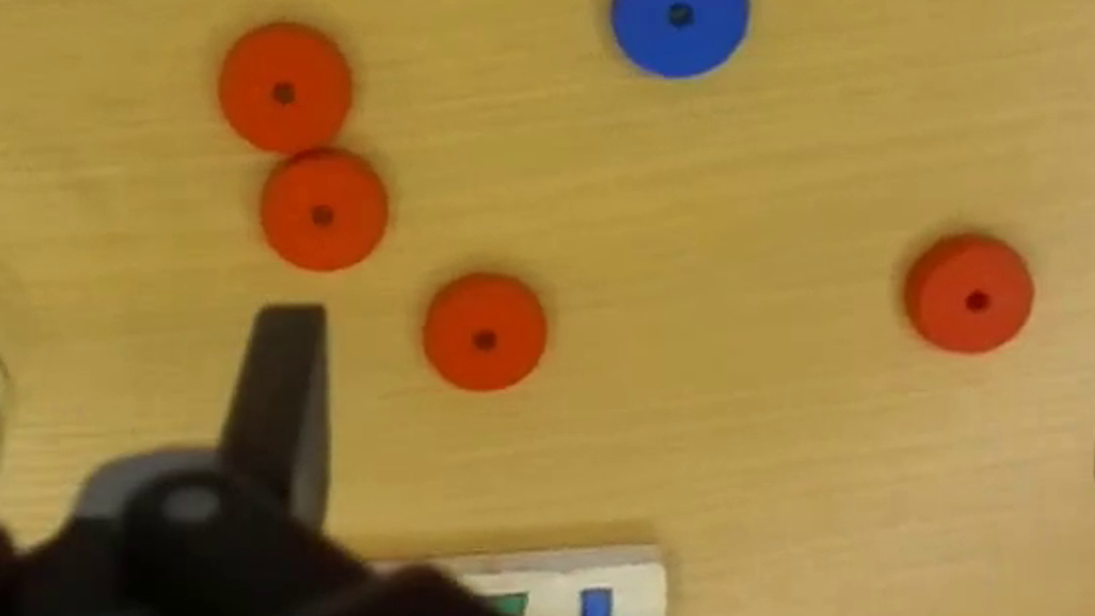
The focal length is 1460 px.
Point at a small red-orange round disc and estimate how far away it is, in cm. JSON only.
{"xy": [966, 293], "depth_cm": 43.6}
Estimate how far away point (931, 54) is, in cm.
42.0
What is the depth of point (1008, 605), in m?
0.48
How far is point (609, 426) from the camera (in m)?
0.46
